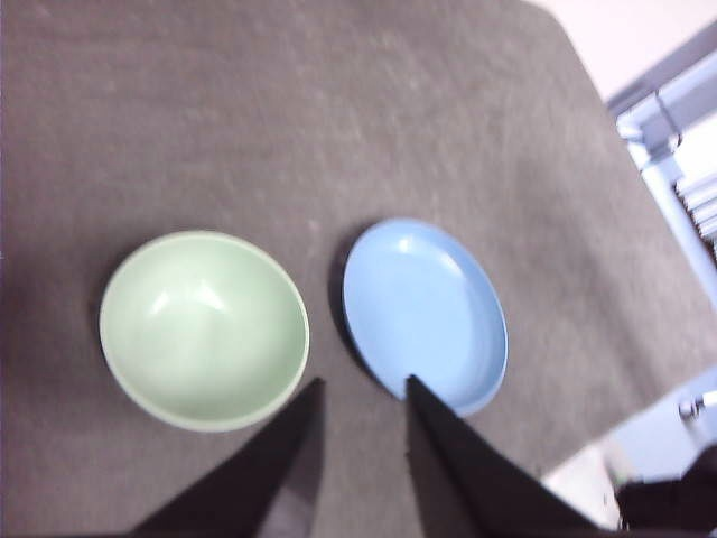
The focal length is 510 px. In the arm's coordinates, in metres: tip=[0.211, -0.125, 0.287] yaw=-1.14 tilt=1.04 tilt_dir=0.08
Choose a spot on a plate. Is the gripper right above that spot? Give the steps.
Plate: pixel (424, 314)
Going straight down, the gripper lands at: (149, 523)
Offset right in the image ~ 0.218 m
Offset up in the image ~ 0.200 m
Image right, in the arm's axes = (cos(yaw), sin(yaw)) = (cos(-1.14), sin(-1.14)) = (0.418, -0.909)
Image up, in the arm's axes = (-sin(yaw), cos(yaw)) = (0.909, 0.418)
Move = offset right * image right + offset up * image up = 0.218 * (0.418, -0.909) + 0.200 * (0.909, 0.418) = (0.273, -0.115) m
Target = tip + move = (0.211, -0.125) + (0.273, -0.115) = (0.484, -0.240) m
Length of the move = sqrt(0.273**2 + (-0.115)**2) = 0.296 m
Lined up (within 0.02 m)? 0.296 >= 0.02, so no
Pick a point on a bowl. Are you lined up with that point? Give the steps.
Bowl: pixel (204, 330)
Going straight down, the gripper lands at: (149, 523)
Offset right in the image ~ 0.007 m
Offset up in the image ~ 0.128 m
Image right, in the arm's axes = (cos(yaw), sin(yaw)) = (cos(-1.14), sin(-1.14)) = (0.418, -0.909)
Image up, in the arm's axes = (-sin(yaw), cos(yaw)) = (0.909, 0.418)
Move = offset right * image right + offset up * image up = 0.007 * (0.418, -0.909) + 0.128 * (0.909, 0.418) = (0.119, 0.047) m
Target = tip + move = (0.211, -0.125) + (0.119, 0.047) = (0.330, -0.078) m
Length of the move = sqrt(0.119**2 + 0.047**2) = 0.128 m
Lined up (within 0.02 m)? 0.128 >= 0.02, so no
